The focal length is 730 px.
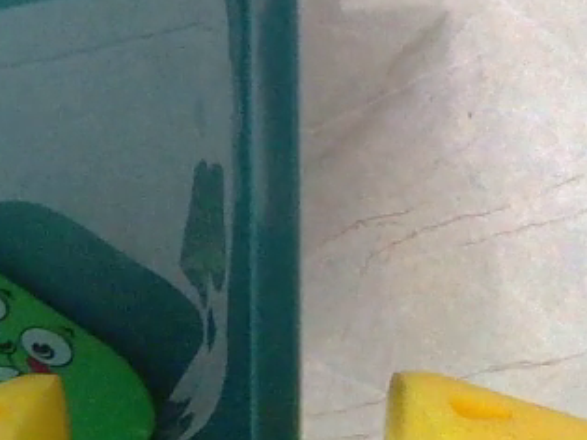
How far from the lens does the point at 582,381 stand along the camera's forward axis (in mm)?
155

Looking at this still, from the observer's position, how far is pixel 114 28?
0.147 m

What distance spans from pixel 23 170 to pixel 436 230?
3.48 inches

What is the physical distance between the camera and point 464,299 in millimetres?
154

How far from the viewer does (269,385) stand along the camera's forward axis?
0.292 feet

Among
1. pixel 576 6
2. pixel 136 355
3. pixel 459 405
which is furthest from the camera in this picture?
pixel 136 355

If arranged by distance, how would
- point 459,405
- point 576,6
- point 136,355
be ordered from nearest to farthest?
point 459,405
point 576,6
point 136,355

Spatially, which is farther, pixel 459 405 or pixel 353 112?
pixel 353 112

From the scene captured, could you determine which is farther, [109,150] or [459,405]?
[109,150]

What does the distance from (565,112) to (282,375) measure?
0.086m

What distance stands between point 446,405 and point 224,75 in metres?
0.085

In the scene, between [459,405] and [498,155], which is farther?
[498,155]

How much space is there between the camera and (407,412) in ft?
0.291

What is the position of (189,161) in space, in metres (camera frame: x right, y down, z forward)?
(-0.022, -0.012, 0.150)

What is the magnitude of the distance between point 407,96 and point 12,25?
0.084 meters

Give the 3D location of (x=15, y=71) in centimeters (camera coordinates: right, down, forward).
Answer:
(-6.0, -3.2, 15.1)

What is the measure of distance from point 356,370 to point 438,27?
7.2 centimetres

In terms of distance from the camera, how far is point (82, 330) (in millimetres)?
154

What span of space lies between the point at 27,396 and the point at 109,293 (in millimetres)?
76

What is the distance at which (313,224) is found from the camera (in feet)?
0.502

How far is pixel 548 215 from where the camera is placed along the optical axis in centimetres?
14.8

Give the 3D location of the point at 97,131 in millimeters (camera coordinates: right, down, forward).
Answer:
(-42, -19, 152)

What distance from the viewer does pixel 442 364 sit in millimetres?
157
